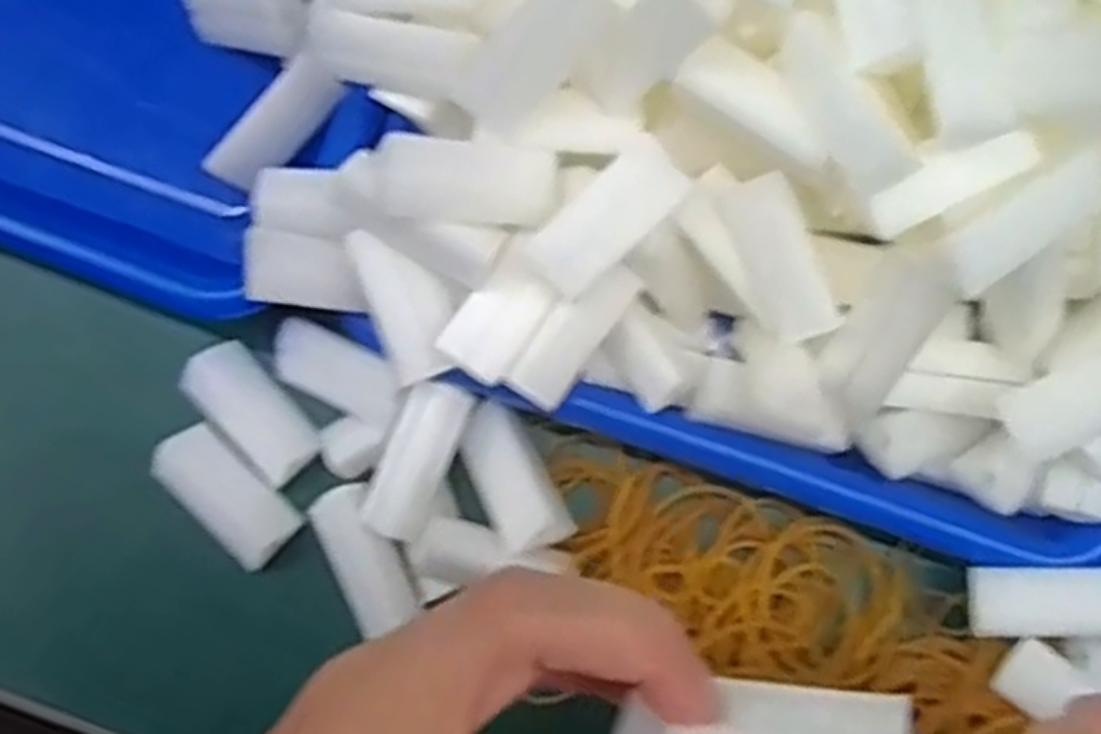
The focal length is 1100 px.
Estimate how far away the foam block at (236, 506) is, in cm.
33.3
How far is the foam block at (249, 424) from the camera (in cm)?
33.4
